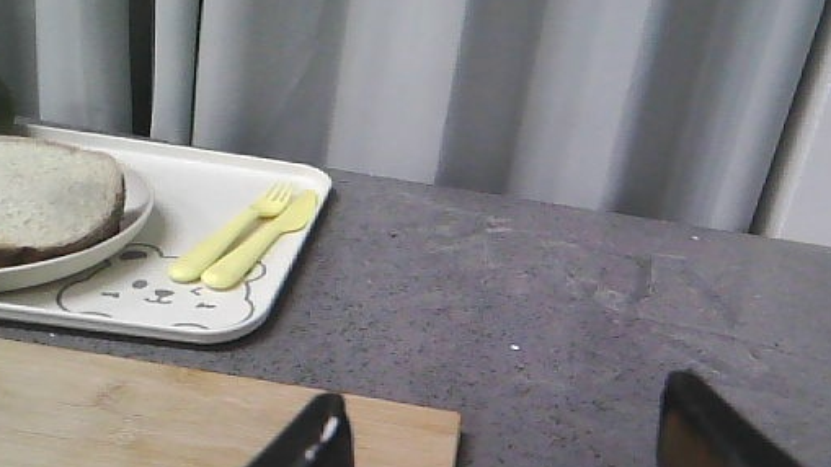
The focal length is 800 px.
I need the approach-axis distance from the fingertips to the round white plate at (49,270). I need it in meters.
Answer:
0.336 meters.
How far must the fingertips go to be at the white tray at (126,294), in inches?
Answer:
17.5 inches.
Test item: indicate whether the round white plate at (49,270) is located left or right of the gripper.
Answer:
Left.
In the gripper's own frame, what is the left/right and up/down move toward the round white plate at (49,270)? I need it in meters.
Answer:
0.268 meters to the left, 0.122 meters down.
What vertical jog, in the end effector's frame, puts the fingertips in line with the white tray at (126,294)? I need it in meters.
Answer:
0.144 meters down.
